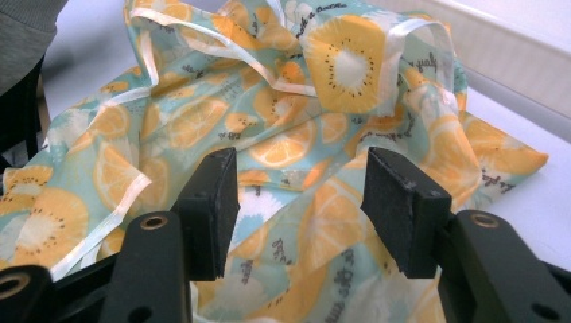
From where the picture was taken, the spot at [477, 261] is about 2 in away.
The vector from the spot at [65, 15] to the spot at [298, 230] has a length of 17 in.
Along the camera's viewing axis, the spot at [298, 230] is 6 in out.
Comparing the spot at [350, 106] and the spot at [65, 15], the smaller distance from the camera belongs to the spot at [350, 106].
Ranking the spot at [90, 257] and the spot at [76, 117] by depth, the farther comes out as the spot at [76, 117].
The range from the camera to the spot at [59, 230] is 5 in.
distance from the spot at [350, 106] to the spot at [76, 117] is roughly 7 in
